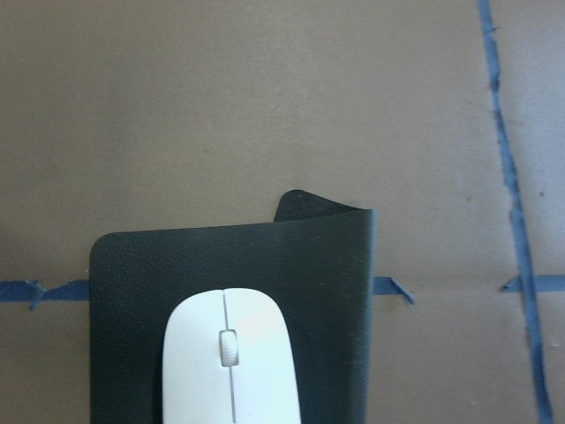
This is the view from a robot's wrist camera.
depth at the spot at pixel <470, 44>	11.3 inches
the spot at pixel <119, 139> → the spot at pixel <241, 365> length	5.2 inches
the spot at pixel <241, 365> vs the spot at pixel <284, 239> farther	the spot at pixel <284, 239>
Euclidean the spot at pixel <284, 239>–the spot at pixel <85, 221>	4.0 inches
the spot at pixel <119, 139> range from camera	8.6 inches
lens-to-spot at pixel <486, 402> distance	8.9 inches
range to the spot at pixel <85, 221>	8.1 inches
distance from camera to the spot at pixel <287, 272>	8.3 inches
